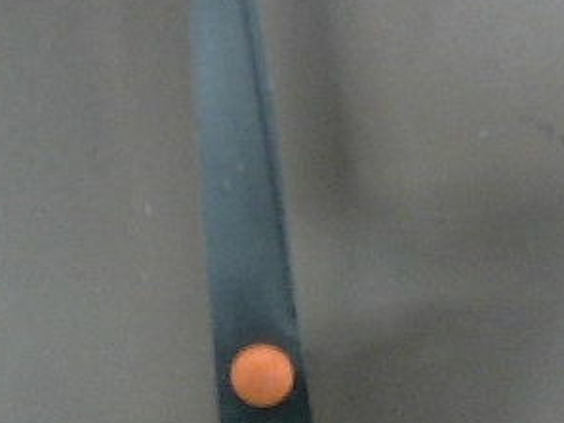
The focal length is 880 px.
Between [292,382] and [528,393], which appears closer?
[292,382]

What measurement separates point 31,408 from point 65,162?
0.158 feet

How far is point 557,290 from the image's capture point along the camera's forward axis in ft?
0.553

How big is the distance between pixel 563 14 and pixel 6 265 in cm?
10.9

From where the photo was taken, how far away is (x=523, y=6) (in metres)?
0.160

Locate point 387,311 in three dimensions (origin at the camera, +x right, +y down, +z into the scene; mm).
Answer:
(20, 19, 167)

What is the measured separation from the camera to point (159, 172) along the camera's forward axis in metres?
0.162

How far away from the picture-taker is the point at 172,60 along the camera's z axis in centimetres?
16.0

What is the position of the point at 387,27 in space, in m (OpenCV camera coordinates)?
(0.018, -0.032, 0.159)

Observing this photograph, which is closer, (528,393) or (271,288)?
(271,288)

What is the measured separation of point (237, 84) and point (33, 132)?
40 millimetres

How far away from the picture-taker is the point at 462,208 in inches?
6.51

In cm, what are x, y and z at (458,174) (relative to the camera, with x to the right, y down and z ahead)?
(3.2, -0.7, 16.4)

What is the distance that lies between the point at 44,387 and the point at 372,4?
0.304ft

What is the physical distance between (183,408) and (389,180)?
5.9 cm

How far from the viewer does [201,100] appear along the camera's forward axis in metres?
0.147

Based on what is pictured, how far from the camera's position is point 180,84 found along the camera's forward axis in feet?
0.526

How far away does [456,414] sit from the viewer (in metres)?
0.171

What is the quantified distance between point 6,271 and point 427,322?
8.0 cm

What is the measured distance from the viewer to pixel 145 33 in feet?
0.520
